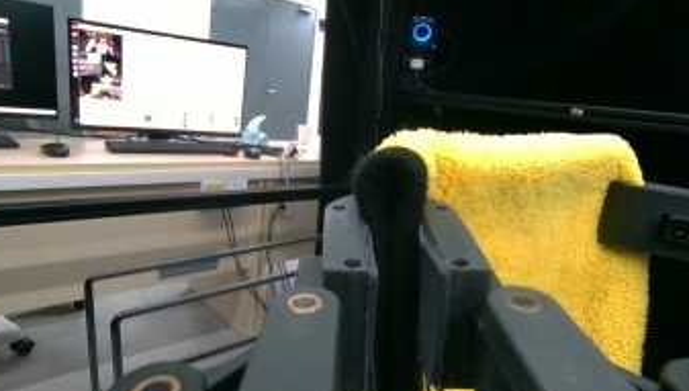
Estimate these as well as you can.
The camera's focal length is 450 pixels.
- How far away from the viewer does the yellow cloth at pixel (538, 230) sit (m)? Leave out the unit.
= 0.17
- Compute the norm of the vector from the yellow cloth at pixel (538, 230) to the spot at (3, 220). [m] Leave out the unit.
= 1.01
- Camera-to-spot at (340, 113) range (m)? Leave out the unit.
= 1.46
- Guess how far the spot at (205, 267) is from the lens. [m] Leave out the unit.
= 1.57
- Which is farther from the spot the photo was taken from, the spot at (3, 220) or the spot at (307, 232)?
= spot at (307, 232)
